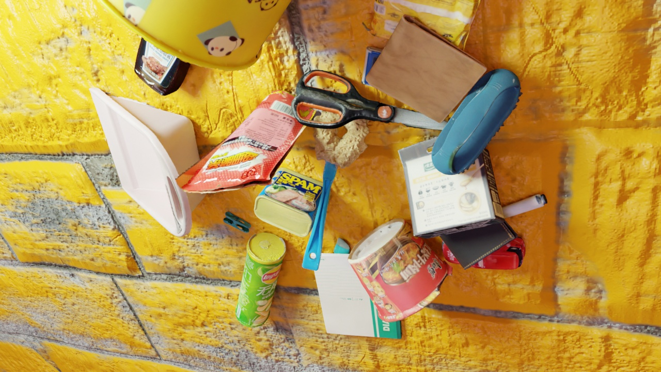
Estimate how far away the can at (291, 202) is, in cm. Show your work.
Edges: (258, 194), (315, 218)
Physical span across the view: about 10.0 cm
Span in the image = sqrt((315 - 258)^2 + (218 - 194)^2) = 62 px
Focal length: about 470 px
Depth = focal length * physical span / span in the image = 470 * 10.0 / 62 = 75.8 cm
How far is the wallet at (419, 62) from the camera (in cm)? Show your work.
Edges: (384, 46), (463, 98)
Physical span across the view: about 11.4 cm
Span in the image = sqrt((463 - 384)^2 + (98 - 46)^2) = 95 px
Depth = focal length * physical span / span in the image = 470 * 11.4 / 95 = 56.4 cm
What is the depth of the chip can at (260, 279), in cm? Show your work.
Edges: (270, 232), (245, 326)
Physical span across the view: about 18.7 cm
Span in the image = sqrt((270 - 245)^2 + (326 - 232)^2) = 97 px
Depth = focal length * physical span / span in the image = 470 * 18.7 / 97 = 90.6 cm
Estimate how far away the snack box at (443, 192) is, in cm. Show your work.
Edges: (433, 138), (453, 233)
Physical span across the view: about 13.1 cm
Span in the image = sqrt((453 - 433)^2 + (233 - 138)^2) = 97 px
Depth = focal length * physical span / span in the image = 470 * 13.1 / 97 = 63.5 cm
